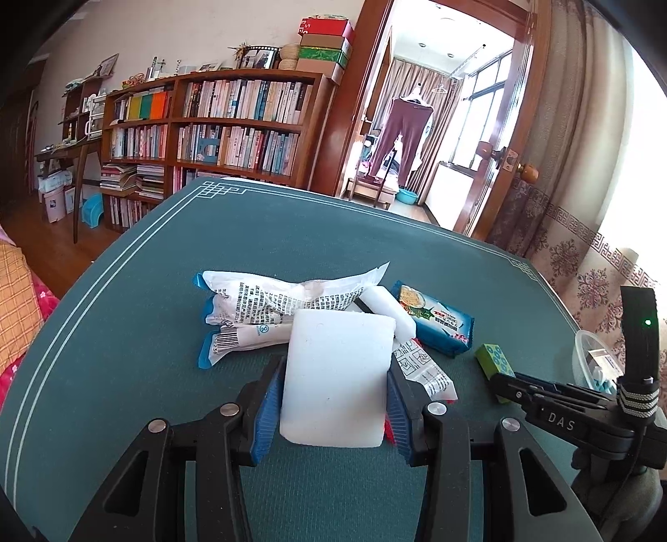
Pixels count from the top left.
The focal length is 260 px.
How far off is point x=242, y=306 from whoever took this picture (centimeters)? 14.6 cm
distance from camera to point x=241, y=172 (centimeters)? 111.0 cm
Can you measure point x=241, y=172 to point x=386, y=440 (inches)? 50.7 in
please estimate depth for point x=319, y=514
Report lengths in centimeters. 10.0 cm
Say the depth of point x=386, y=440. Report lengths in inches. 5.7 in
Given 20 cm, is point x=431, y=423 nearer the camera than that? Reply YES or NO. YES
